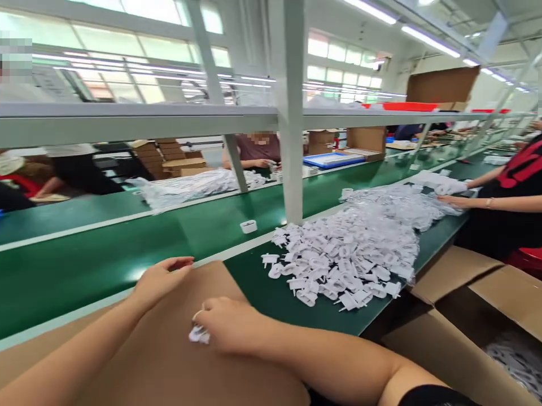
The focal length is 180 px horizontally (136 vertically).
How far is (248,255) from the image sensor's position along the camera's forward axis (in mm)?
512

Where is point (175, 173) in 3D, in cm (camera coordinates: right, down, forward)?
(-129.9, -55.1, 279.8)

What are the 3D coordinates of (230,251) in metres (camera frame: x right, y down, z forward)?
(-0.112, 0.188, 0.538)

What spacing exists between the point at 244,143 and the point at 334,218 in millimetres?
943

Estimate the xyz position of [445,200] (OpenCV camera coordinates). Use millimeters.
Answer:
(705, -17, 594)

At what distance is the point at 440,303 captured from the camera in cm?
65.8

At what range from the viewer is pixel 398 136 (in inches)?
88.21

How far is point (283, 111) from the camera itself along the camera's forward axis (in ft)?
1.171

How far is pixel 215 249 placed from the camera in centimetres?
56.8

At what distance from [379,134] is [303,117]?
1226mm

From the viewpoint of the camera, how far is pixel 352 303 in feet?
1.061

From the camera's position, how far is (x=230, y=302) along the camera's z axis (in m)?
0.333

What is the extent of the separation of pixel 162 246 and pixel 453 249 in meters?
1.052

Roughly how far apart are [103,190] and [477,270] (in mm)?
2968

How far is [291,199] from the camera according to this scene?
509mm

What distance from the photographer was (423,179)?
860mm
